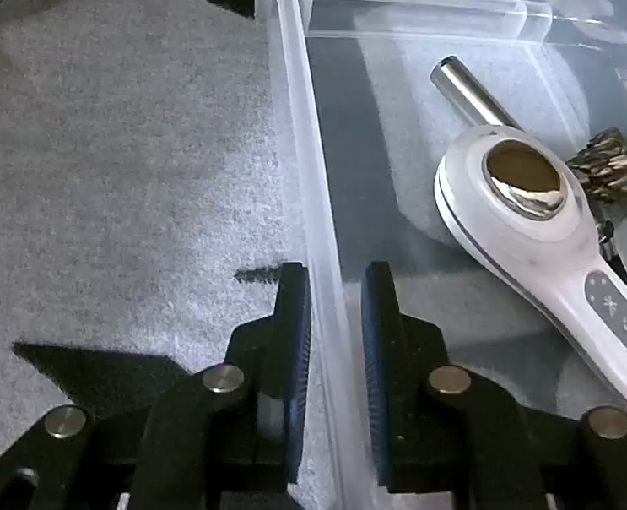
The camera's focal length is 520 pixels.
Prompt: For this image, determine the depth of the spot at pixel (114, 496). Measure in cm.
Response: Around 7 cm.

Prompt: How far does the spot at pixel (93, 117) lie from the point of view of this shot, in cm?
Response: I'd say 19 cm.

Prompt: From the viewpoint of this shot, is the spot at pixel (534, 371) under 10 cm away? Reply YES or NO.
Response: NO

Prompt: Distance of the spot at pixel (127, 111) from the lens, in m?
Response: 0.19 m.

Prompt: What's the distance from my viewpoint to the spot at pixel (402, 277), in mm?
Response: It's about 176 mm away.

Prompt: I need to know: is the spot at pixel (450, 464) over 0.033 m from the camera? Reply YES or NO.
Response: YES

